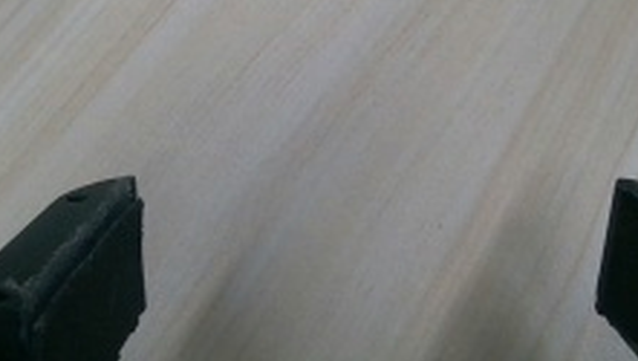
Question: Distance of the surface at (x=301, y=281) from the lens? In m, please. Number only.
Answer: 0.123

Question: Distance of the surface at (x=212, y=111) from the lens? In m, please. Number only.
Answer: 0.137

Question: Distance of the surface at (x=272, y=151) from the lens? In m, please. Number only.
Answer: 0.133

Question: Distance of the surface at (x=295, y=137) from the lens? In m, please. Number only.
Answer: 0.135

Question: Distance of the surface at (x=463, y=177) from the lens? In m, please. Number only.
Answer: 0.130

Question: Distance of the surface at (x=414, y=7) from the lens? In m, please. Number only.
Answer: 0.147

